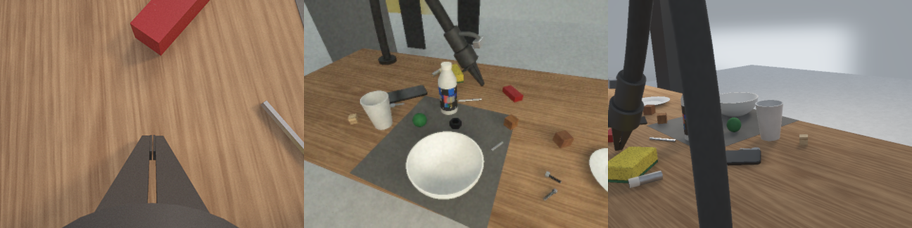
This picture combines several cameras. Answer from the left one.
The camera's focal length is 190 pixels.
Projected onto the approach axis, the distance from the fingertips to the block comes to thirty-nine millimetres.
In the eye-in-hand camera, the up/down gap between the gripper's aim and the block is ninety-five millimetres up.
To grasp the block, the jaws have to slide right.
